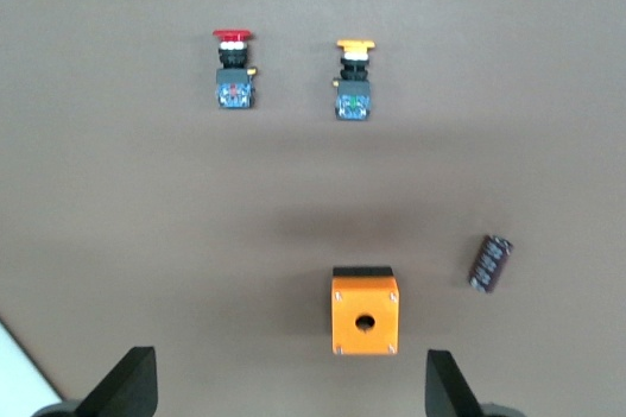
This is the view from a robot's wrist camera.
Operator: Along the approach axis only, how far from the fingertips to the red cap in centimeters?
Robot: 31.8
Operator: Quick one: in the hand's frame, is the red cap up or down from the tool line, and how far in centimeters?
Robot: up 18.3
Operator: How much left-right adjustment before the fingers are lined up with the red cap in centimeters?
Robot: left 8.6
